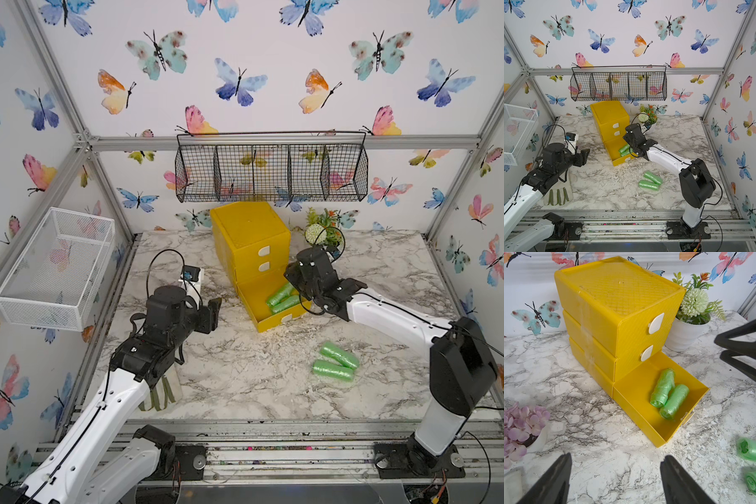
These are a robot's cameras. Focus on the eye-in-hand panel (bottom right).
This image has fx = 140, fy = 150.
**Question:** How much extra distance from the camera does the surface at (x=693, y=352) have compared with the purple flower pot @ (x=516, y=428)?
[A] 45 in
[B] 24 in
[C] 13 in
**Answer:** [C]

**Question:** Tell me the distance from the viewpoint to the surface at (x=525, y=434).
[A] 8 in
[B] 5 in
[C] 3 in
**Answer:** [A]

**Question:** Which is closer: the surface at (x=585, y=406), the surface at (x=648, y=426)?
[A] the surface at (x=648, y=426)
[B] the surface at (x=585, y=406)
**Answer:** [A]

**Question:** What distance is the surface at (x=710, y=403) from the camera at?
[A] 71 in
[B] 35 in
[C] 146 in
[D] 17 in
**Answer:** [D]

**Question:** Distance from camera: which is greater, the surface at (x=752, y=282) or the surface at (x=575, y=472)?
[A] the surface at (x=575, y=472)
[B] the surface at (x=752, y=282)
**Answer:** [B]

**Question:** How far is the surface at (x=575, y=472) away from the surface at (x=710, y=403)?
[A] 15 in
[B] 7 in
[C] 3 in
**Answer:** [A]

